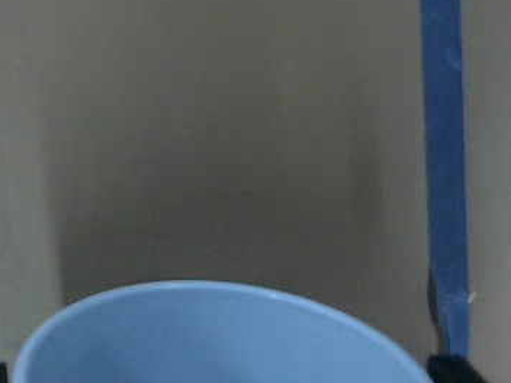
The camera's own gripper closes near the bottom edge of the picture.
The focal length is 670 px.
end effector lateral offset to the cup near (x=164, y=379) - left 11 mm
